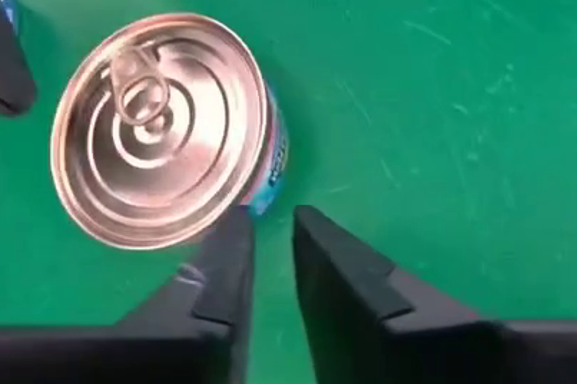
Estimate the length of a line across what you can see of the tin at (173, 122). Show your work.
Actual size ≈ 8.3 cm
Endpoints: (59, 193), (259, 70)
Size in pixels = √((259 - 59)² + (193 - 70)²) = 235 px
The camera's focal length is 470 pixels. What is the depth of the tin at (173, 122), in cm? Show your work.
Depth = focal length × actual size / size in pixels = 470 × 8.3 / 235 = 16.6 cm
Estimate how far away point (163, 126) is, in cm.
16.2
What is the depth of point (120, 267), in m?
0.201
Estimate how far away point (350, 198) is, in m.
0.174
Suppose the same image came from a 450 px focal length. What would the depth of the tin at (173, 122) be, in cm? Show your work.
Depth = focal length × actual size / size in pixels = 450 × 8.3 / 235 = 15.9 cm
